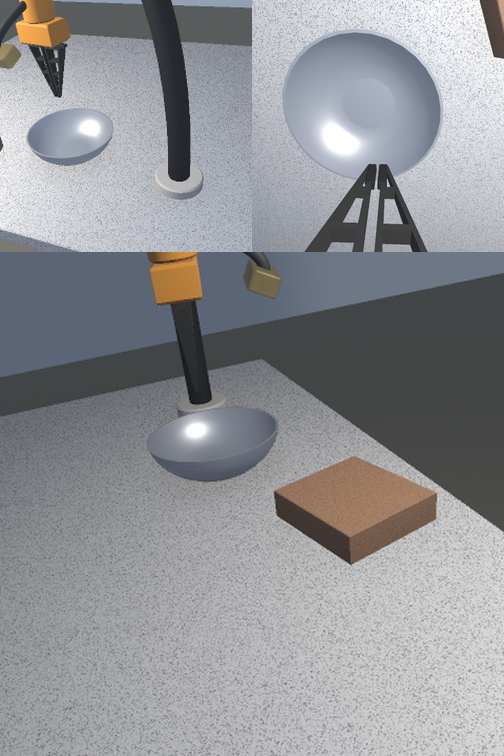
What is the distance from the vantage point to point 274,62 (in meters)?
0.238

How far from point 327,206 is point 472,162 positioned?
28.6 cm

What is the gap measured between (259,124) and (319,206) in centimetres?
19.1

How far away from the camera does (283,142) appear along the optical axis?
29.5cm

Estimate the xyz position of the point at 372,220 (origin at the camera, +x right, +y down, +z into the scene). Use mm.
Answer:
(-10, 195, 359)

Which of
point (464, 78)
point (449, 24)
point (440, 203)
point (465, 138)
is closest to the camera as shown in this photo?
point (449, 24)

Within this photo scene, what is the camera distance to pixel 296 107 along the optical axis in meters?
0.218

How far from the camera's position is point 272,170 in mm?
327

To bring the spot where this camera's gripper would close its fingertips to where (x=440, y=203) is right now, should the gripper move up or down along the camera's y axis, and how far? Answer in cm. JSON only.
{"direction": "down", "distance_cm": 11.1}

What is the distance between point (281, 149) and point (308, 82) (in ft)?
0.497

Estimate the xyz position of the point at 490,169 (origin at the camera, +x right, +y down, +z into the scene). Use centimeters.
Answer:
(18.2, 7.0, 27.3)

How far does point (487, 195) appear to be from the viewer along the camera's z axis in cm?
29.7

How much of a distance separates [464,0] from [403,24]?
6.9cm

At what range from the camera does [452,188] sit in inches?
11.77

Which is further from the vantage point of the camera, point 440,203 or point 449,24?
point 440,203

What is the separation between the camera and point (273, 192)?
35.4 centimetres

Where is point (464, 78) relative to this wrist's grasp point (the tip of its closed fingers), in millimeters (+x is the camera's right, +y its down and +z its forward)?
(111, -93, 80)

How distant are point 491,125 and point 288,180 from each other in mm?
358

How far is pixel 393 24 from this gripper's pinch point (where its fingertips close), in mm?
165

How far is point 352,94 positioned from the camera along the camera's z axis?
24.1cm

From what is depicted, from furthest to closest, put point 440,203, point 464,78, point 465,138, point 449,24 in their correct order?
point 440,203 > point 465,138 > point 464,78 > point 449,24

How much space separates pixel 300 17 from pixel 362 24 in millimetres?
75

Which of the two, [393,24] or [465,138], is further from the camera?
[465,138]

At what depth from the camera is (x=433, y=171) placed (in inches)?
11.34

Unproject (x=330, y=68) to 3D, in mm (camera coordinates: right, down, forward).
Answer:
(-57, -70, 216)

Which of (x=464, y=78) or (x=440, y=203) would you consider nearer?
(x=464, y=78)
